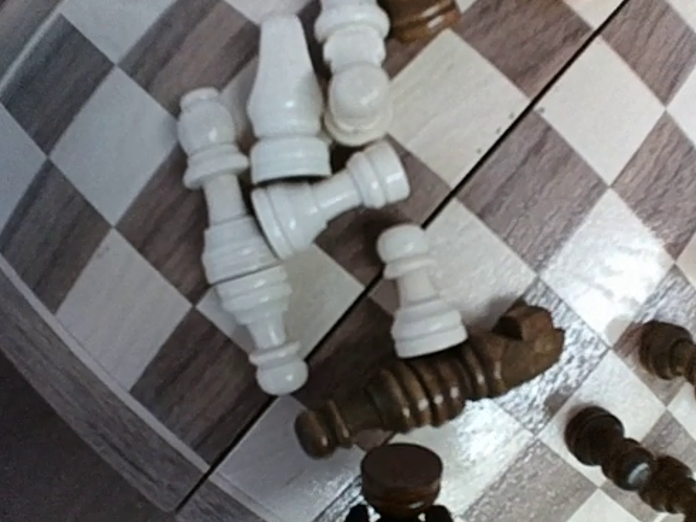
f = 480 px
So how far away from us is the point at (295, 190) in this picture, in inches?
around 3.8 inches
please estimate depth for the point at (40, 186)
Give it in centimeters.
around 11.2 centimeters
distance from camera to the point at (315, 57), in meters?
around 0.107 meters
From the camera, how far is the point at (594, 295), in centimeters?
around 11.0 centimeters
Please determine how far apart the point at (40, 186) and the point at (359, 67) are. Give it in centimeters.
around 9.2 centimeters
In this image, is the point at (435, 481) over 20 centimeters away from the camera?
nope
